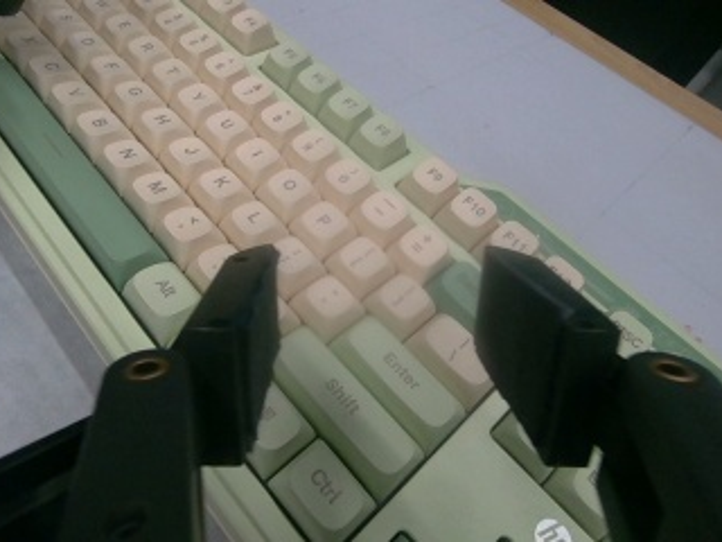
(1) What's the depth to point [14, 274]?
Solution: approx. 16.1 cm
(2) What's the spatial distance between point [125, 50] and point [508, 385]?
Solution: approx. 20.2 cm
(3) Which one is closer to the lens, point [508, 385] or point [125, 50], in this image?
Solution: point [508, 385]
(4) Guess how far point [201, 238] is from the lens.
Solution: approx. 15.2 cm
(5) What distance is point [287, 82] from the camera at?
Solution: approx. 20.6 cm
